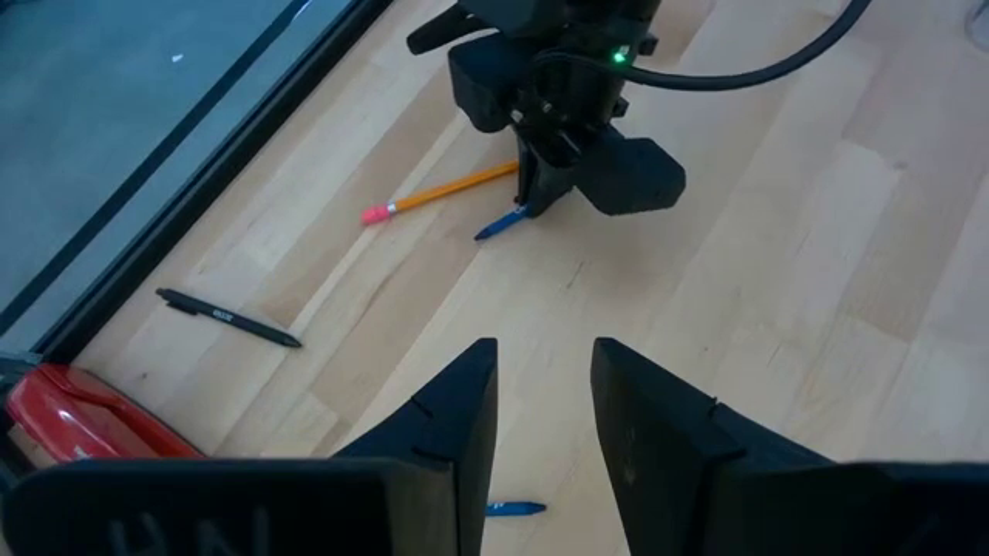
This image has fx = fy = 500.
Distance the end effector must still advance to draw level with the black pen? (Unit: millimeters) 281 mm
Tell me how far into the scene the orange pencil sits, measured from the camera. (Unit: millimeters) 416 mm
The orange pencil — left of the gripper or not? yes
